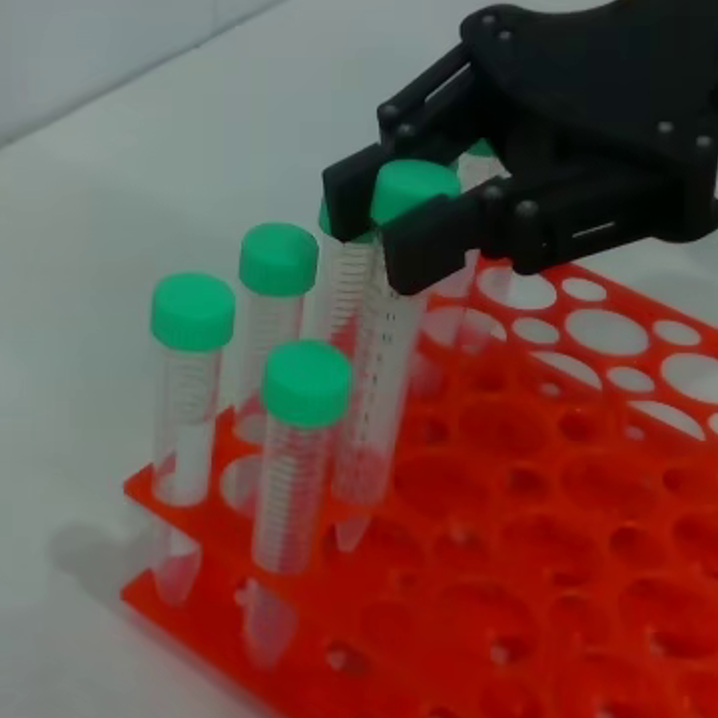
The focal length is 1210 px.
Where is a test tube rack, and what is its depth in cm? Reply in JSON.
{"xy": [633, 503], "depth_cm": 37.3}
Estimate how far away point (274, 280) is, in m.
0.31
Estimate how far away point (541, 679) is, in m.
0.32
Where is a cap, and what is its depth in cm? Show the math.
Position in the image: (194, 304)
Edge pixels: (152, 313), (234, 313)
Size in the image = 234 - 152 = 82 px
Physical size: about 2.0 cm
Depth = focal length * physical size / size in the image = 1210 * 2.0 / 82 = 29.5 cm
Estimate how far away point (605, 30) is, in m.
0.30
